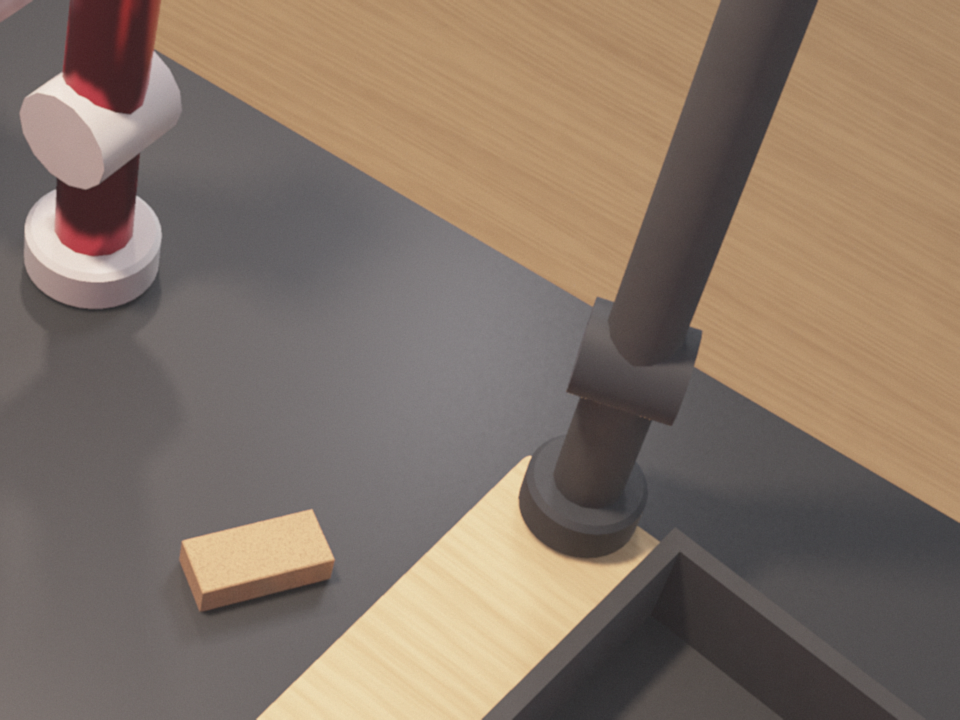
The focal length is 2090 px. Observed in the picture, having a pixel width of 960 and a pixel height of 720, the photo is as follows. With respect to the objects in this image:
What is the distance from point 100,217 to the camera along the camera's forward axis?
4.454 ft

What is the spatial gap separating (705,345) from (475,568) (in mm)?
1421

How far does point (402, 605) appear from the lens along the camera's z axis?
1.297 metres

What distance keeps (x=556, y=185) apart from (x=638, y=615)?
1602 millimetres

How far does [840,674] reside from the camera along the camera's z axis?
4.047 ft

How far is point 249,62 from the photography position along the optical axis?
2.885 m

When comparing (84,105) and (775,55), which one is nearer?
(775,55)

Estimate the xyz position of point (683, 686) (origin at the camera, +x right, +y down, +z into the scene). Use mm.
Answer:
(126, 202, 1294)

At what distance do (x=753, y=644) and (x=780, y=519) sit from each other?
0.480 ft

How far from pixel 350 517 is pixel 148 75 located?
0.305 m

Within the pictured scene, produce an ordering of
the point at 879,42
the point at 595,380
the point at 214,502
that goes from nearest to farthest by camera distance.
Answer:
the point at 595,380 → the point at 214,502 → the point at 879,42

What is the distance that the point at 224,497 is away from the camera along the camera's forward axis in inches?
52.14

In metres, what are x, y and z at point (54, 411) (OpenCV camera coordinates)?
(-0.274, 0.033, 1.342)

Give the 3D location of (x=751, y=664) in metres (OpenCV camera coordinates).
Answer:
(0.167, 0.187, 1.283)

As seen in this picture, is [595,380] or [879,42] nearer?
[595,380]

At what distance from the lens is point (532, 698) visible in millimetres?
1184

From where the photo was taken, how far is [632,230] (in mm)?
2815

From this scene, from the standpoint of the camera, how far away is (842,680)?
1235mm

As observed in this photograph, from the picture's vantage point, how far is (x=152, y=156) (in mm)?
1502

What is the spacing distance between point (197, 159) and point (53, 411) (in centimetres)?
25.3

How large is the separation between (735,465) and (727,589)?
17.5 centimetres

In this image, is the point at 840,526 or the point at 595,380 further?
the point at 840,526

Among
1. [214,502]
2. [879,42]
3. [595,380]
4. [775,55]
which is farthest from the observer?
[879,42]
